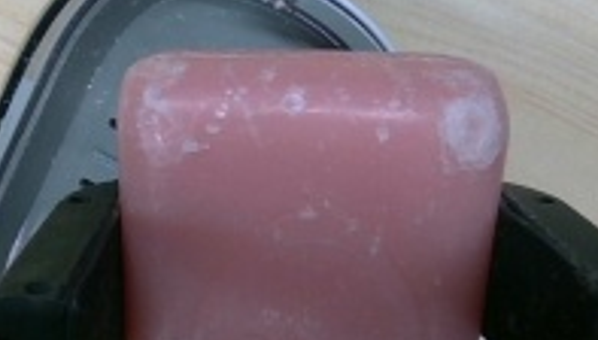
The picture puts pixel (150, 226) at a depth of 8.1 centimetres.
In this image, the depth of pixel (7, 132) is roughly 14.7 centimetres.
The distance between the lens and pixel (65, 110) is 15.6 centimetres.
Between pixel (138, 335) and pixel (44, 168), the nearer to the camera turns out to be pixel (138, 335).
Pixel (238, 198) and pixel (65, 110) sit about 9.2 centimetres from each other.
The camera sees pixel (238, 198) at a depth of 8.1 centimetres.
